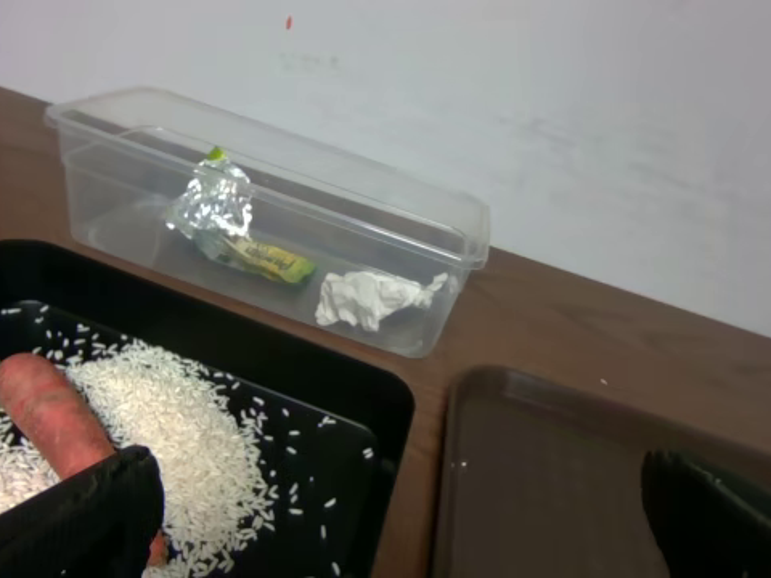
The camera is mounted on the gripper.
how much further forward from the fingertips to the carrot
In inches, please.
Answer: 4.9 inches or so.
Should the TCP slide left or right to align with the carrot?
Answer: Pretty sure it's left.
